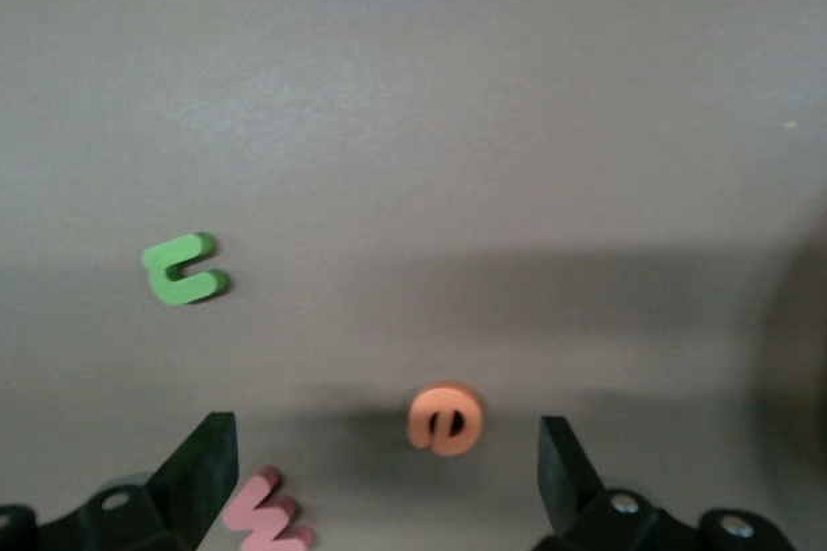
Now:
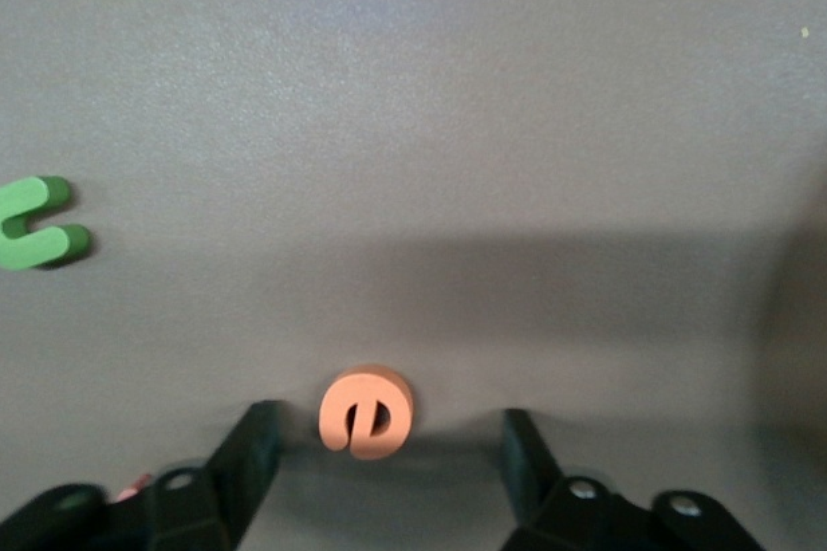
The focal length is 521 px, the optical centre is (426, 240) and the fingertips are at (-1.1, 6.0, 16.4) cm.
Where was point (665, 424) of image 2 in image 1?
[681, 421]
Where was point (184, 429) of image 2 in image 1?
[309, 432]
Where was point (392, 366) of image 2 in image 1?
[463, 380]
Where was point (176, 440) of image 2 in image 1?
[306, 440]
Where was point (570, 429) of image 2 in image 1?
[605, 426]
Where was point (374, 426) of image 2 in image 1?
[452, 429]
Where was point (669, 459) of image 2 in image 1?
[684, 451]
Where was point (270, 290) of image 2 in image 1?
[362, 311]
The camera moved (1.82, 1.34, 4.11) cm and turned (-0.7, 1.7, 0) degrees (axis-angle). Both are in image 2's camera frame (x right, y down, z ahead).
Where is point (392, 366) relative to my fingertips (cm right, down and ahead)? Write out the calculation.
In image 1: (463, 380)
Lens distortion: small
Corrected for the turn = (463, 380) rotated by (0.7, -1.7, 0) degrees = (447, 373)
Disparity in x = 447 - 392 = 55 px
Pixels from centre = 447 - 426 = 21 px
Depth = (focal length * move right - pixels from centre * move ahead) / disparity = (521 * 1.82 - 21 * 4.11) / 55 = (948.22 - 86.31) / 55 = 861.91 / 55 = 15.7 cm
Right of the camera = (x - centre x) * depth / focal length = (392 - 426) * 15.7 / 521 = -1.0 cm
Down from the camera = (y - centre y) * depth / focal length = (366 - 240) * 15.7 / 521 = 3.8 cm
Offset = (right, down, depth) - fingertips = (-1.0, 3.8, 15.7) - (-1.1, 6.0, 16.4) = (0.1, -2.2, -0.7) cm
If I closed now, would that point be between the fingertips? no
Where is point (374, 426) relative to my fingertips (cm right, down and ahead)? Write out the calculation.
In image 1: (452, 429)
Lens distortion: small
Corrected for the turn = (452, 429) rotated by (0.7, -1.7, 0) degrees = (436, 422)
Disparity in x = 436 - 374 = 62 px
Pixels from centre = 436 - 426 = 10 px
Depth = (focal length * move right - pixels from centre * move ahead) / disparity = (521 * 1.82 - 10 * 4.11) / 62 = (948.22 - 41.1) / 62 = 907.12 / 62 = 14.6 cm
Right of the camera = (x - centre x) * depth / focal length = (374 - 426) * 14.6 / 521 = -1.5 cm
Down from the camera = (y - centre y) * depth / focal length = (426 - 240) * 14.6 / 521 = 5.2 cm
Offset = (right, down, depth) - fingertips = (-1.5, 5.2, 14.6) - (-1.1, 6.0, 16.4) = (-0.4, -0.8, -1.8) cm
If I closed now, would that point be between the fingertips? yes
